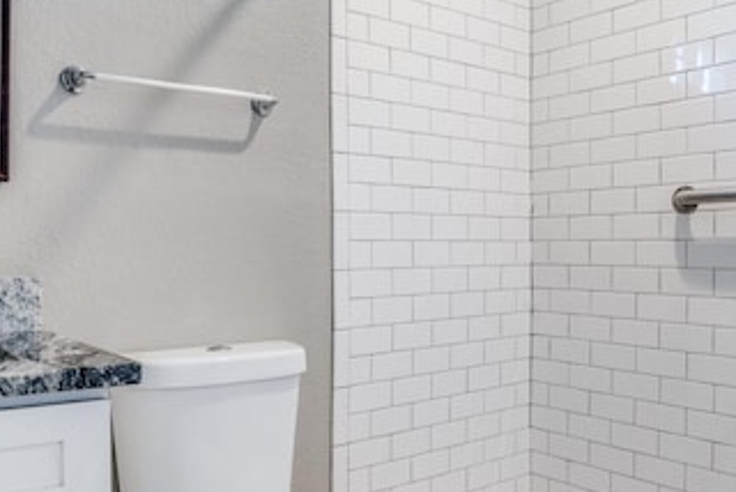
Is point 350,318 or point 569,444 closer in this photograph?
point 350,318

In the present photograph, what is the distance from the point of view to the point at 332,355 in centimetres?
194

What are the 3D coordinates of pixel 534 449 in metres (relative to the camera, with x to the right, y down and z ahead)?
(0.55, 0.68, 2.43)

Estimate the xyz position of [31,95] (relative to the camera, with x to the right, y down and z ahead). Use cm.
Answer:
(-70, -31, 150)

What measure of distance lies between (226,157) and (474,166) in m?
0.85

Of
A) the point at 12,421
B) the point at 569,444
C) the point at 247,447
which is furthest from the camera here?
the point at 569,444

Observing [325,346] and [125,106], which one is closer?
[125,106]

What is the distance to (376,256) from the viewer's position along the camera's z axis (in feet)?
6.65

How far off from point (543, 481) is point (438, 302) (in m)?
0.75

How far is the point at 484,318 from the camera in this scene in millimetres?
2296

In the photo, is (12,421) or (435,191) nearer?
(12,421)

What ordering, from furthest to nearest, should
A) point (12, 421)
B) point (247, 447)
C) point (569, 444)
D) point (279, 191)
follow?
point (569, 444), point (279, 191), point (247, 447), point (12, 421)

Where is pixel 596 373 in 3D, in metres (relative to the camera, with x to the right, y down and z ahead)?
(0.70, 0.40, 2.27)

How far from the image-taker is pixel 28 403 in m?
0.99

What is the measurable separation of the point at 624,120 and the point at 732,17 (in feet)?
1.23

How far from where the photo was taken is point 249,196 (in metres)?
1.80

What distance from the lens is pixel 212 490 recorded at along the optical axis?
1.51 m

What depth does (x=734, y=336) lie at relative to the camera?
1.96 meters

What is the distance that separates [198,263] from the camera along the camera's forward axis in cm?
171

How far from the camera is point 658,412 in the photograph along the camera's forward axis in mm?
2109

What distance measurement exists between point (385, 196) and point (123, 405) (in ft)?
3.02

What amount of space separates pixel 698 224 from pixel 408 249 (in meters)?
0.79

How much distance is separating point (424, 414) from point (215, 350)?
79 centimetres
